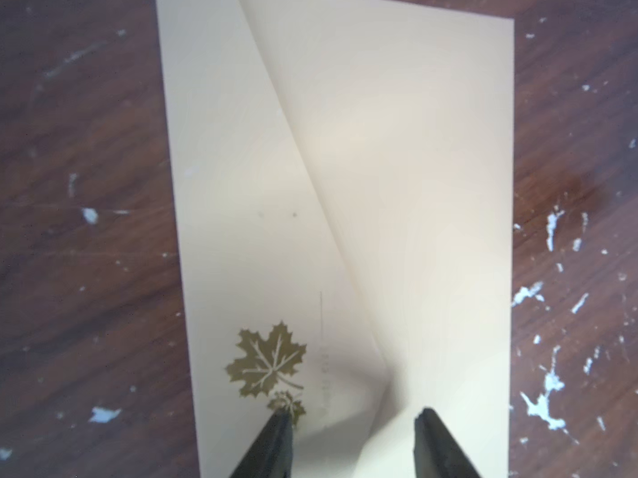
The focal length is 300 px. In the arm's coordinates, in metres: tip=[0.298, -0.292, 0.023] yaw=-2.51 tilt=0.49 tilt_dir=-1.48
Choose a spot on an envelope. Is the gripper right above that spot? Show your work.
Envelope: pixel (408, 160)
Going straight down, the gripper lands at: (347, 397)
Error right in the picture ≈ 0.020 m
Error up in the picture ≈ 0.072 m
Picture right, in the arm's axes = (cos(yaw), sin(yaw)) = (cos(-2.51), sin(-2.51)) = (-0.807, -0.590)
Picture up, in the arm's axes = (-sin(yaw), cos(yaw)) = (0.590, -0.807)
Move = error right * picture right + error up * picture up = 0.020 * (-0.807, -0.590) + 0.072 * (0.590, -0.807) = (0.026, -0.070) m
Target = tip + move = (0.298, -0.292) + (0.026, -0.070) = (0.324, -0.362) m
Distance to move = sqrt(0.026^2 + (-0.070)^2) = 0.075 m
Lined up (within 0.02 m)? 0.075 >= 0.02, so no
